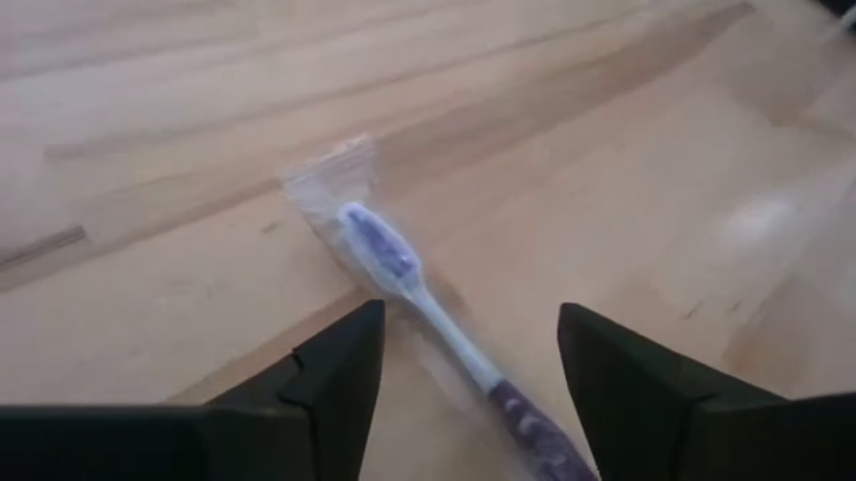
Operator: The toothbrush at (x=384, y=254) — depth, in cm? Format: JSON
Robot: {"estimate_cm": 12}
Operator: For alignment with the toothbrush at (x=384, y=254), would you move the gripper left or right? Format: JSON
Robot: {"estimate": "left"}
